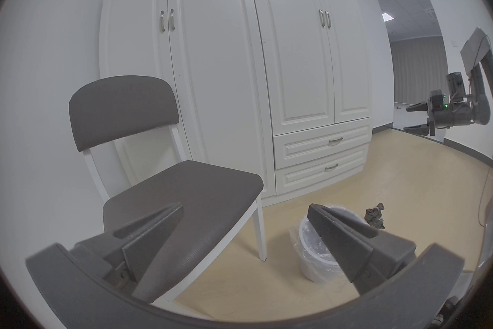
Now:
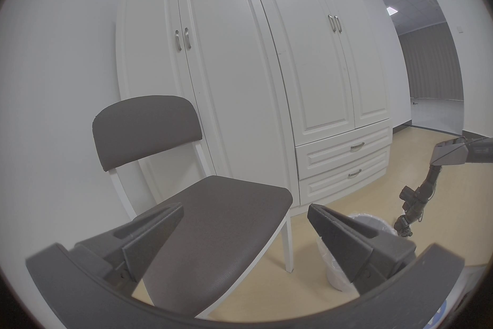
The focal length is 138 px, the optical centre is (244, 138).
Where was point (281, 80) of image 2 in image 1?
[263, 68]
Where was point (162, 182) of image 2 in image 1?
[138, 166]
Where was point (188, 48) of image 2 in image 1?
[172, 29]
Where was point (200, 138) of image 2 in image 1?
[177, 121]
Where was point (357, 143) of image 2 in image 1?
[335, 138]
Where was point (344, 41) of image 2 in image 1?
[332, 37]
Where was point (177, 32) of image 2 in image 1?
[162, 13]
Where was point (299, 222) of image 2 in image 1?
[274, 212]
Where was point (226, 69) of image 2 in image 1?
[209, 53]
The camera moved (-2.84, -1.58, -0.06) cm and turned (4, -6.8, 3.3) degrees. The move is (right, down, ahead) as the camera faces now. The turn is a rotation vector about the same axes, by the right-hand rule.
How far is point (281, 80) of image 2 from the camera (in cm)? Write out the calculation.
Same point in image 1: (263, 68)
Lens distortion: too large to triangulate
Estimated depth ≈ 58.2 cm
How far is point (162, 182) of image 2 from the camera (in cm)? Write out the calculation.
Same point in image 1: (138, 166)
Lens distortion: too large to triangulate
Estimated depth ≈ 63.2 cm
